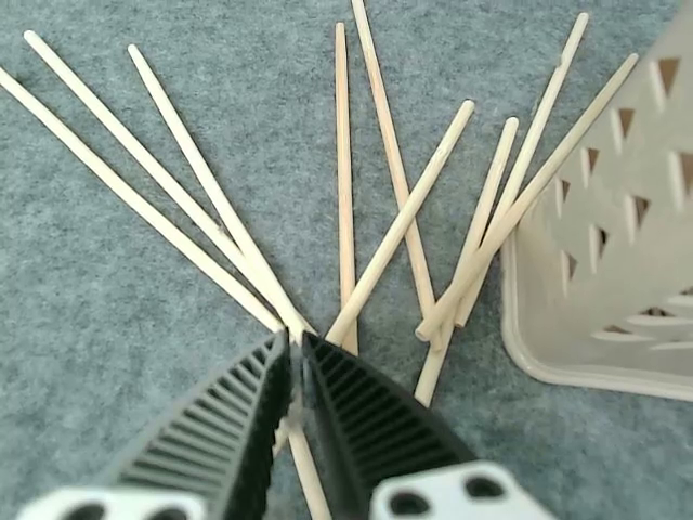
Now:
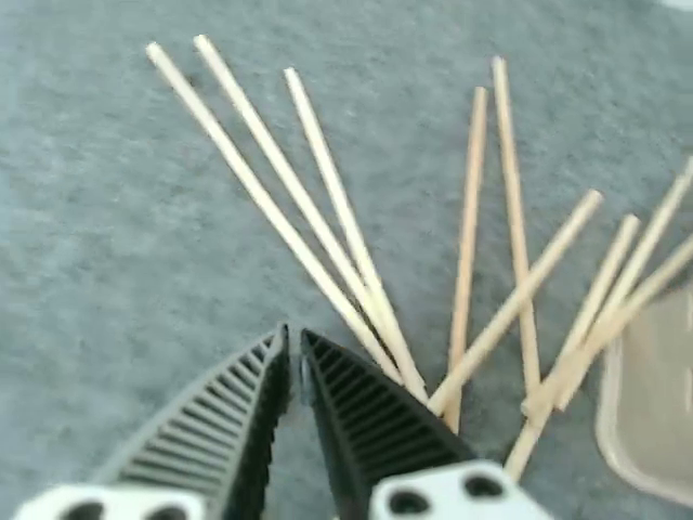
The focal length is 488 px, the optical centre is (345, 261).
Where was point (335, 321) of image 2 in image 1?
[216, 294]
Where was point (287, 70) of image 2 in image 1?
[130, 47]
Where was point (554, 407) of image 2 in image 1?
[455, 325]
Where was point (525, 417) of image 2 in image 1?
[428, 343]
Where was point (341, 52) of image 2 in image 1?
[184, 16]
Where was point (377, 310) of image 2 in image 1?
[257, 272]
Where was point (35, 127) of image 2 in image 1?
out of view
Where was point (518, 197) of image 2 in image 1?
[391, 125]
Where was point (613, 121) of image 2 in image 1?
[482, 26]
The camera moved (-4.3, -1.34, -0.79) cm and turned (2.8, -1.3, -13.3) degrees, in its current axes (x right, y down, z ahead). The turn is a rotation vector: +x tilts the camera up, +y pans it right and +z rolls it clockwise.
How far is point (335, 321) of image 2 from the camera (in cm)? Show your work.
Match in image 1: (216, 294)
Lens distortion: small
Without the rotation = (216, 294) rotated by (-2.8, 1.3, 13.3) degrees = (220, 288)
Disparity in x = 220 - 335 = -115 px
Pixels from centre = 220 - 345 = -125 px
Depth = (focal length · move right - pixels from centre · move ahead) / disparity = (488 · (-4.3) - (-125) · (-0.79)) / (-115) = (-2098.4 - 98.75) / (-115) = -2197.15 / (-115) = 19.1 cm
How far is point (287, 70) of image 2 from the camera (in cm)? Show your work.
Match in image 1: (130, 47)
Lens distortion: small
Without the rotation = (130, 47) rotated by (-2.8, 1.3, 13.3) degrees = (198, 36)
Disparity in x = 198 - 287 = -89 px
Pixels from centre = 198 - 345 = -147 px
Depth = (focal length · move right - pixels from centre · move ahead) / disparity = (488 · (-4.3) - (-147) · (-0.79)) / (-89) = (-2098.4 - 116.13) / (-89) = -2214.53 / (-89) = 24.9 cm
